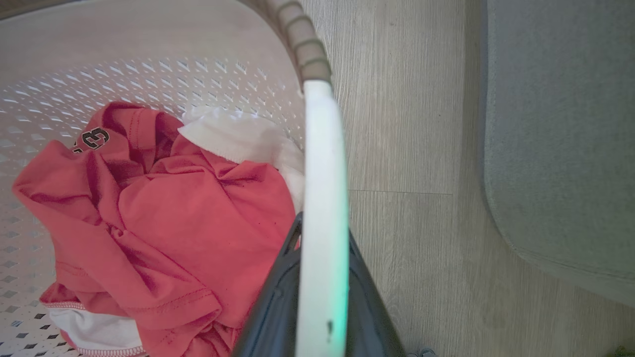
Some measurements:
Query: In the actual world, the spot at (115, 39) is how far from the spot at (467, 295)?
Result: 45.7 centimetres
Query: The spot at (175, 181) is how far from the camera?
Result: 17.4 centimetres
Query: How far does the camera sit from the spot at (115, 39)?
Result: 14.2 centimetres
